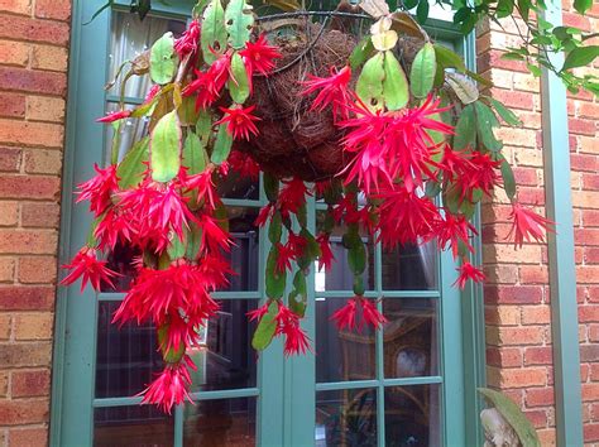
Q: I want to know how far the glass pane at (124, 355) is from the camera. Use m.
A: Roughly 2.43 m.
Q: Give the 3D distance separating the red flower at (89, 270) and the glass pane at (124, 355). Use m.
A: Approximately 1.03 m.
Q: Does the hanging basket at (287, 102) sit beyond the 3 m mark from the camera?
A: No.
Q: Could you estimate how far the flat green leaf at (166, 148) is from the camera in m?
A: It's 1.38 m away.
Q: Give me the depth of the surface at (520, 155). Use m.
A: The camera is 2.75 m from the surface at (520, 155).
Q: How big is the depth gap between the surface at (260, 104) and the surface at (369, 91) in m?
A: 0.22 m farther.
Q: What's the straight distance from the flat green leaf at (166, 148) over to the hanging basket at (287, 102) in m?
A: Around 0.32 m, point to point.
